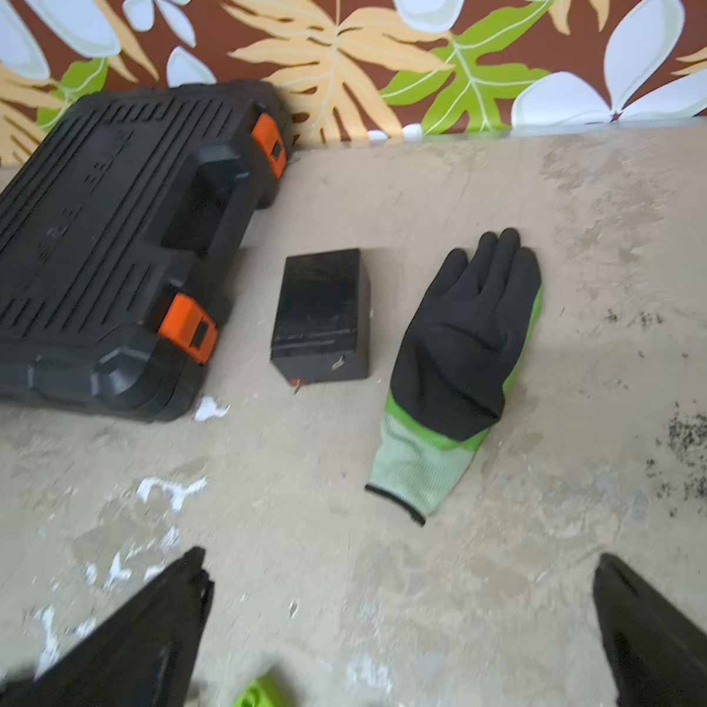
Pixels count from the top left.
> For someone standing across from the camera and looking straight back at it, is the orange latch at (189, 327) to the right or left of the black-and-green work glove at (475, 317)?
Right
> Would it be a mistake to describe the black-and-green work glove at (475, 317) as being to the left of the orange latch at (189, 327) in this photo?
Yes
